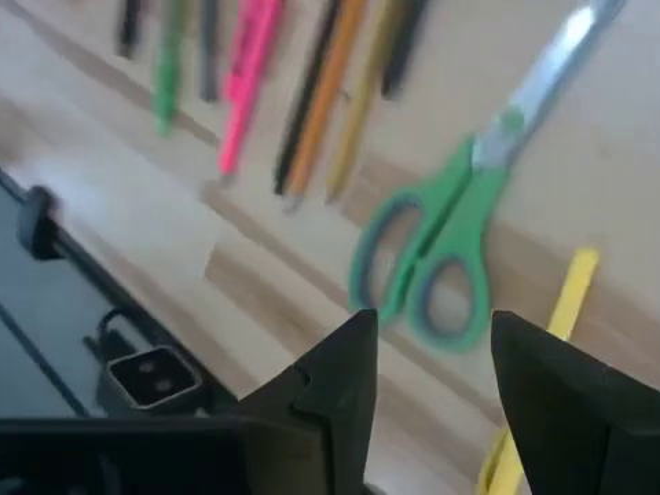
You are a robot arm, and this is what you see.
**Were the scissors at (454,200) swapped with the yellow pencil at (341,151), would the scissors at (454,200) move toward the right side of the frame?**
no

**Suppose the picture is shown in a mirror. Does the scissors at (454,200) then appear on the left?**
yes

